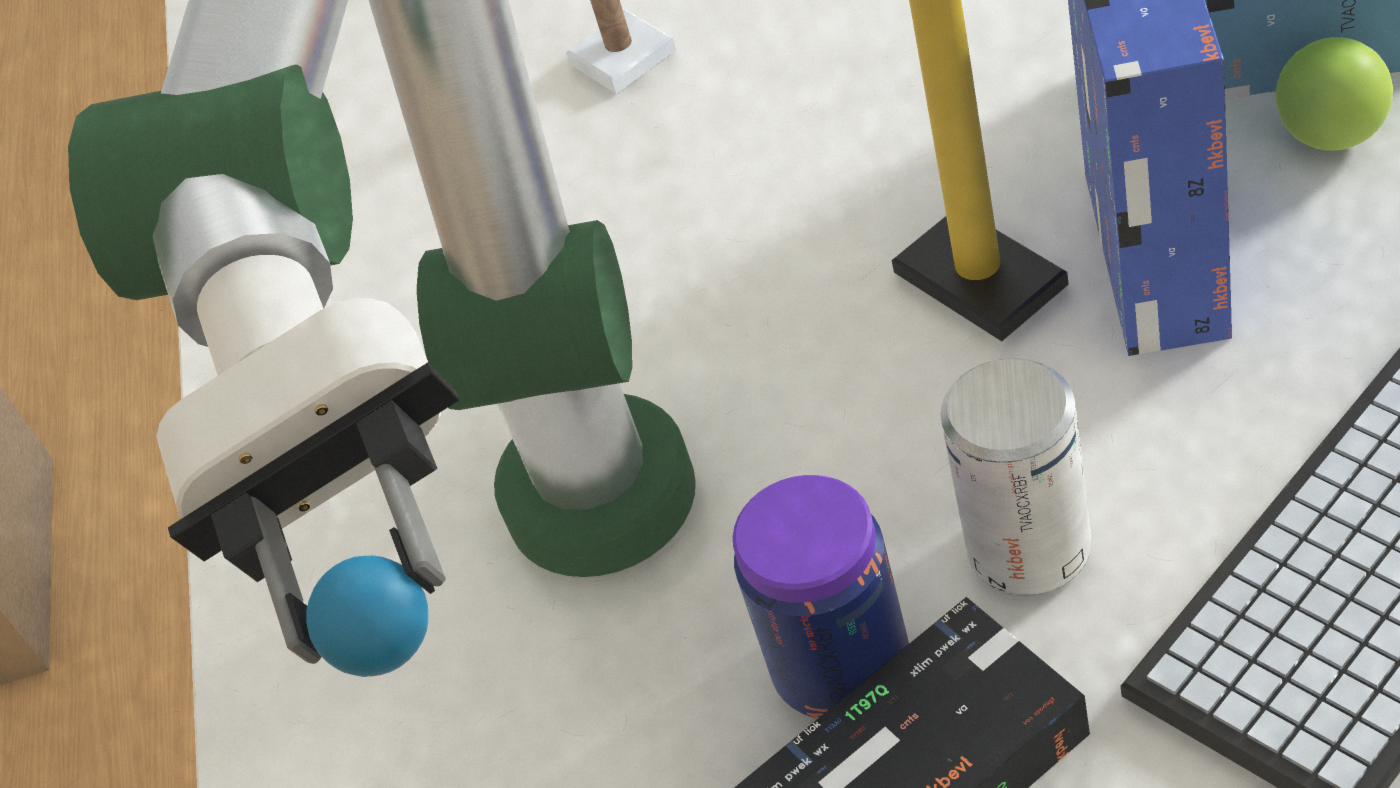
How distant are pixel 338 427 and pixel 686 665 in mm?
384

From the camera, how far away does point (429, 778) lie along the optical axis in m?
1.090

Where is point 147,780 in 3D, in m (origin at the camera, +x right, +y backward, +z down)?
(-0.600, -2.238, 0.419)

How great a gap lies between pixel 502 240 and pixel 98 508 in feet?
5.403

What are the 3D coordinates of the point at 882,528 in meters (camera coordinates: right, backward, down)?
(0.100, -1.133, 0.074)

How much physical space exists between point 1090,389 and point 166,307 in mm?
1823

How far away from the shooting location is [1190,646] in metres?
1.025

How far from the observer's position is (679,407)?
48.13 inches

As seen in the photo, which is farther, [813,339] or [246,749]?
[813,339]

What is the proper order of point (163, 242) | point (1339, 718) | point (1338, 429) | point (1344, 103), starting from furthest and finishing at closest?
1. point (1344, 103)
2. point (1338, 429)
3. point (1339, 718)
4. point (163, 242)

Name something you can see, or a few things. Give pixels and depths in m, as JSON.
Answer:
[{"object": "ball", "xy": [367, 616], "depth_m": 0.709}, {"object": "jar", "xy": [817, 589], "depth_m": 0.973}]

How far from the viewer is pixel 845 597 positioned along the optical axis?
3.225 ft

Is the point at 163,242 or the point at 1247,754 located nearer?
the point at 163,242

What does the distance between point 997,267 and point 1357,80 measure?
9.16 inches

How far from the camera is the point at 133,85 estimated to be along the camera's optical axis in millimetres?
3068

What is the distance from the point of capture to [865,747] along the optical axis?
1003 mm

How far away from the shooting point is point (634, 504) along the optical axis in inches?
44.73

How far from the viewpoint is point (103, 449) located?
2.583 m
